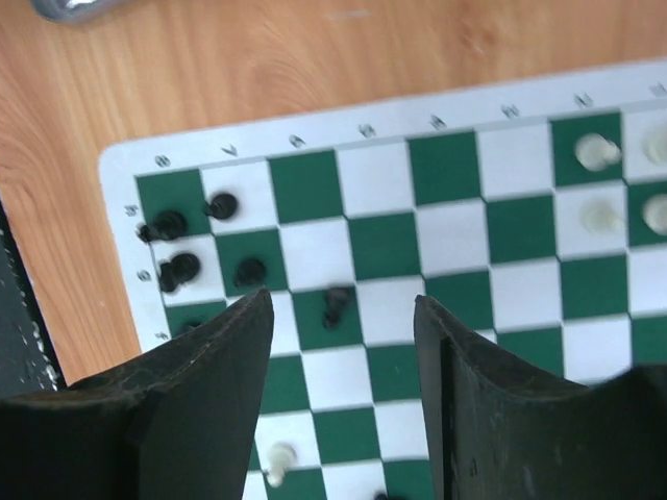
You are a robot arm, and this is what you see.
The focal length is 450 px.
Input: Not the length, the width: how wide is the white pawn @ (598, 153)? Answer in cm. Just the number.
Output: 2
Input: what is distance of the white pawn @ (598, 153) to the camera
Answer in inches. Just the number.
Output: 9
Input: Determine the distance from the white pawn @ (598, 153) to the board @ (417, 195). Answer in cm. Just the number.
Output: 9
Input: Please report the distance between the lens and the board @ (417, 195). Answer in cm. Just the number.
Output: 24
